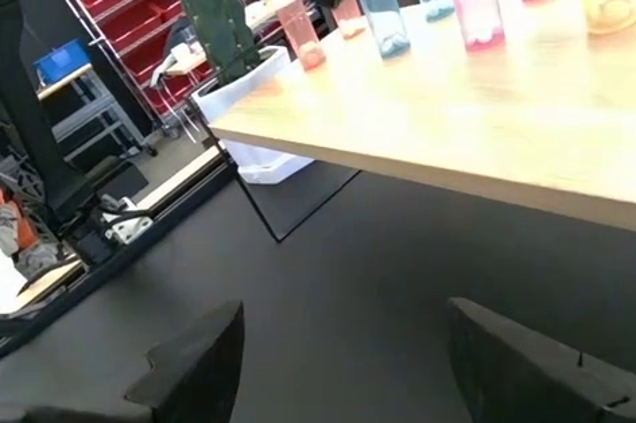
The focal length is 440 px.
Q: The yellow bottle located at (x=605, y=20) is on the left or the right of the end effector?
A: right
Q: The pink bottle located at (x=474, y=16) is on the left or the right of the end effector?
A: right
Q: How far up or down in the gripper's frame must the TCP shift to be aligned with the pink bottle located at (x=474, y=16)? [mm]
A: up by 89 millimetres
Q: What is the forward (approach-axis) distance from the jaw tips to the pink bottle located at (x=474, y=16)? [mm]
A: 180 millimetres
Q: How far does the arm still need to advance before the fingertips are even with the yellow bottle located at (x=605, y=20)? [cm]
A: 12.8 centimetres
